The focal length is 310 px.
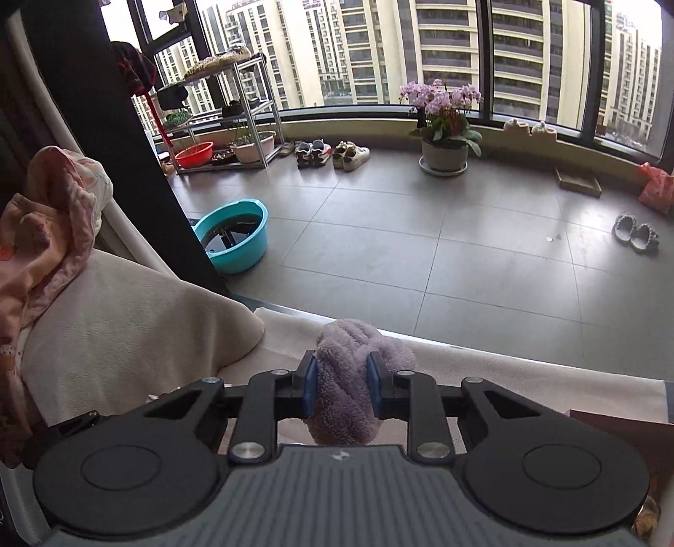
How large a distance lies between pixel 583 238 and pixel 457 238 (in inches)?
24.54

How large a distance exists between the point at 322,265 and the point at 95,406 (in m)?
1.048

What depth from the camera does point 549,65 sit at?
1.131m

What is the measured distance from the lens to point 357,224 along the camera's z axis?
4.459ft

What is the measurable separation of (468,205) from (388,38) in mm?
1124

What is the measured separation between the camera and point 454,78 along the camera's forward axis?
1464 mm

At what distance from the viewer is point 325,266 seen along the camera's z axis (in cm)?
121.9

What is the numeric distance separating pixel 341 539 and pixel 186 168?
8.784 feet

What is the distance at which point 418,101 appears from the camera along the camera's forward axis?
51.60 inches

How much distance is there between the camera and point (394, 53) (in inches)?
58.04

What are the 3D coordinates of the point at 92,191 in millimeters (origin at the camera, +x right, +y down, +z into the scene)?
(-370, -138, 337)

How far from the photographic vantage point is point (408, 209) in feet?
4.517

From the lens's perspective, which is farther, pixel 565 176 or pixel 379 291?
pixel 565 176

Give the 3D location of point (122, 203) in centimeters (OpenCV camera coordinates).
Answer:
(-57.8, -21.3, 65.5)

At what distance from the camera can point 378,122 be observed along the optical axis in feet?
5.711

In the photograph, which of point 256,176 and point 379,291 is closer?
point 379,291

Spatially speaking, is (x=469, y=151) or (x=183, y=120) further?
(x=183, y=120)

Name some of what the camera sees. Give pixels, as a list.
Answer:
- lilac fluffy headband (349, 378)
